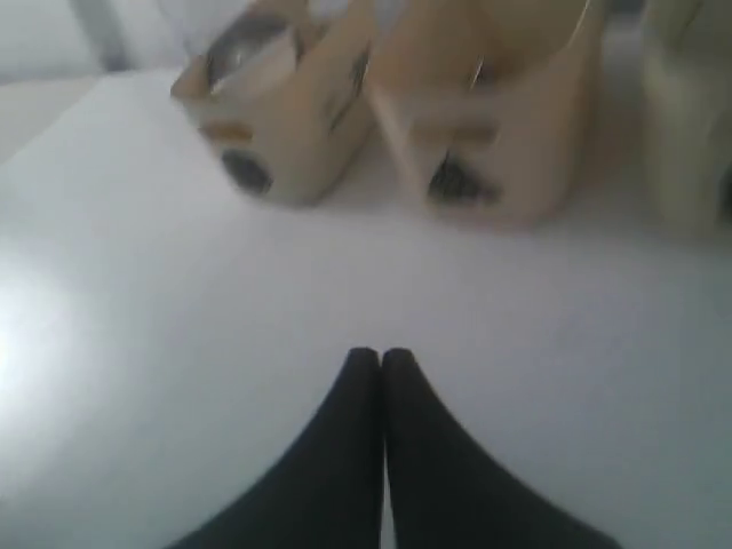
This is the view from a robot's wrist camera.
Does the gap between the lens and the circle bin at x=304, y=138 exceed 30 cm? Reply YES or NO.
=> YES
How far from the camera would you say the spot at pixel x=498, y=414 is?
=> 45.2 cm
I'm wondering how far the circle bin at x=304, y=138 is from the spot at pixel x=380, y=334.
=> 22.9 cm
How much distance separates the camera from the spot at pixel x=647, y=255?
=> 52.3 cm
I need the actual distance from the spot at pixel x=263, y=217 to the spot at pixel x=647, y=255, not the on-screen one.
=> 43.1 cm
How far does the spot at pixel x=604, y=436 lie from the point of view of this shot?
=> 42.1 cm
